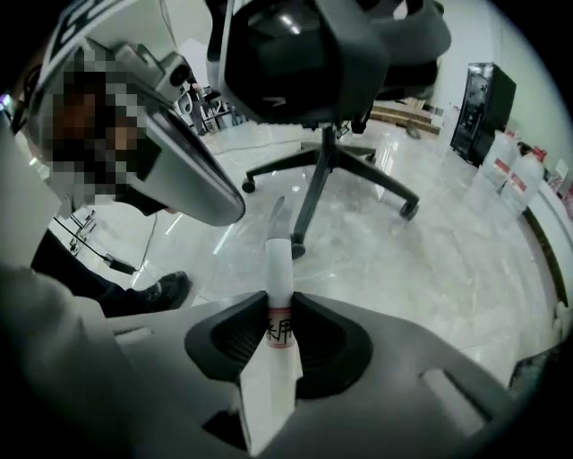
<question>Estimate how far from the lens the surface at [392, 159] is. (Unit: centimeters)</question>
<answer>68.4 cm</answer>
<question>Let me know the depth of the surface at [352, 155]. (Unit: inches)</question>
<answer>15.5 in</answer>
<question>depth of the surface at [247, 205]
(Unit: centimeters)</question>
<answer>55.7 cm</answer>
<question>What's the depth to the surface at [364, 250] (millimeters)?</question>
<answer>352 mm</answer>
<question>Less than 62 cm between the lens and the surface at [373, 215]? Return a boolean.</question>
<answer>True</answer>
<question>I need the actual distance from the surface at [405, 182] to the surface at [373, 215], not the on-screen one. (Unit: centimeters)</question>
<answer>34.6 cm</answer>
